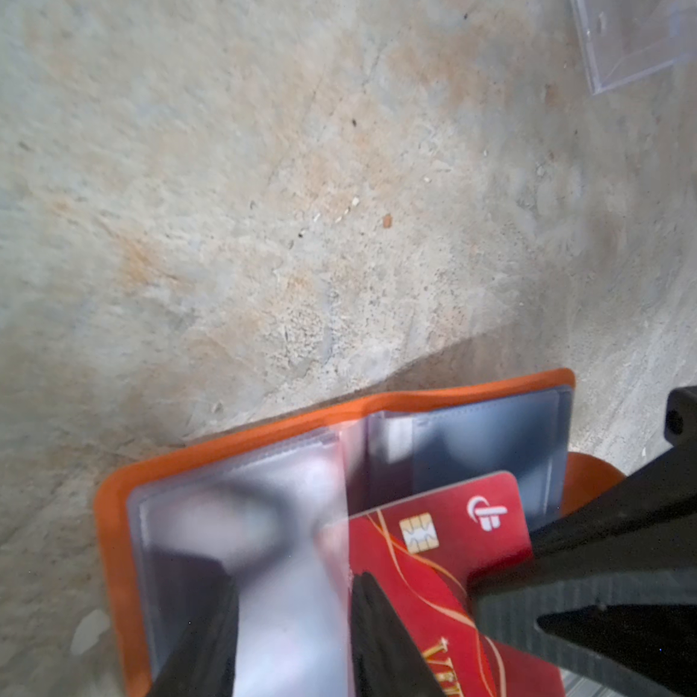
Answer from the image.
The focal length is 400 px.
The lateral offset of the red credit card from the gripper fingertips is 5cm right.
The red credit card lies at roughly 11cm from the camera.
